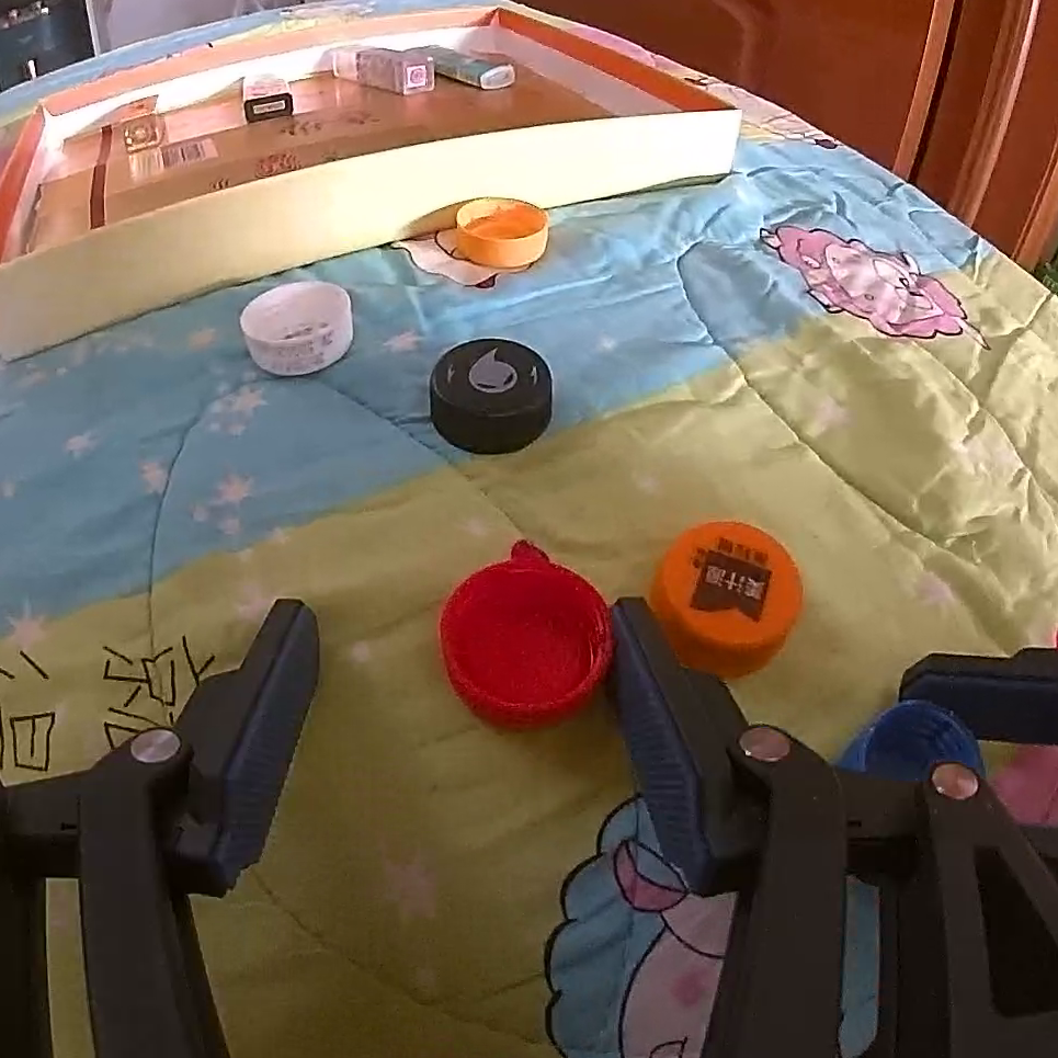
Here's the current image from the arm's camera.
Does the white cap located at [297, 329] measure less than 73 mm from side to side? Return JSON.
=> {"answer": true}
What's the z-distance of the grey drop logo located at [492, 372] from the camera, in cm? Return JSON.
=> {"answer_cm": 16.1}
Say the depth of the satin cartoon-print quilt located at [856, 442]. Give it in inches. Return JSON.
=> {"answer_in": 6.2}
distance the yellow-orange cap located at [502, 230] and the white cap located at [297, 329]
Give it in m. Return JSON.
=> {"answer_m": 0.081}
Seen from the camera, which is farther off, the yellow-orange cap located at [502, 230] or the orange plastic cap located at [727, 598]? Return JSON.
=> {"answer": "yellow-orange cap"}
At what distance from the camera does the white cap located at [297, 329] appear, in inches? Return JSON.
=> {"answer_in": 6.8}
